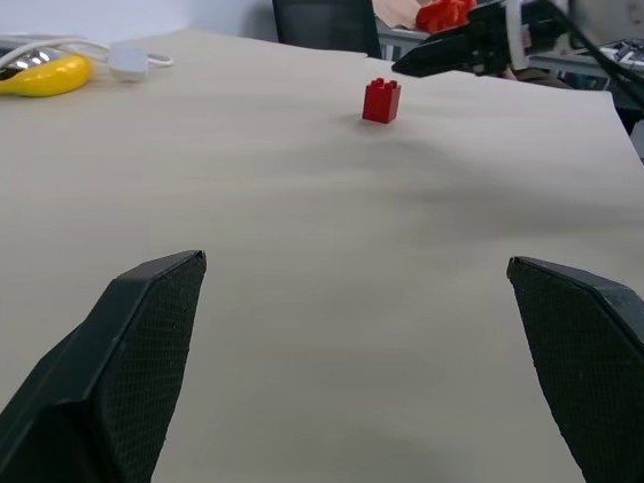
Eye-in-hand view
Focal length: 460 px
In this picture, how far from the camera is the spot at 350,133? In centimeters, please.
About 47.8 centimeters from the camera.
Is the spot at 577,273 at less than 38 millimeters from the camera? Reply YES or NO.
NO.
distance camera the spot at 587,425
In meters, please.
Roughly 0.072 meters from the viewpoint.
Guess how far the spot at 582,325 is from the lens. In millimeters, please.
Roughly 74 millimeters.
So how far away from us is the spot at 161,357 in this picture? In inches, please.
3.0 inches or so.
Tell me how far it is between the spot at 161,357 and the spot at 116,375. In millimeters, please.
Best guess: 15 millimeters.
